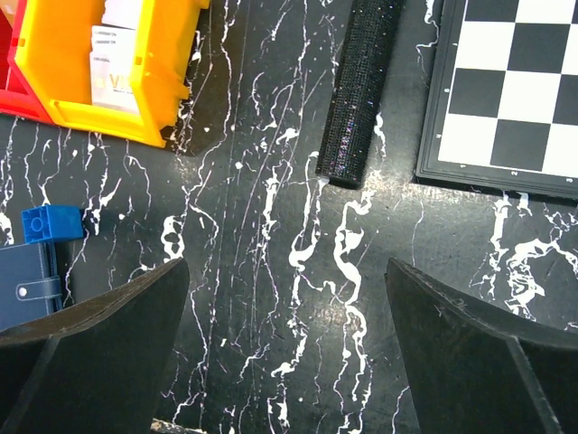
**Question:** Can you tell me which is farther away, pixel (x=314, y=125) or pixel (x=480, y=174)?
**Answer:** pixel (x=314, y=125)

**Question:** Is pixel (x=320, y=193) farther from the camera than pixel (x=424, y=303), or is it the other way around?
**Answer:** pixel (x=320, y=193)

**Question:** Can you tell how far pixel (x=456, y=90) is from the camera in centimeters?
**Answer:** about 26.7 cm

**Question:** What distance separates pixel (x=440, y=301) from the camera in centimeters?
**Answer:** about 9.8 cm

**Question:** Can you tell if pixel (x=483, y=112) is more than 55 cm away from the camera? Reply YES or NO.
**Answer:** NO

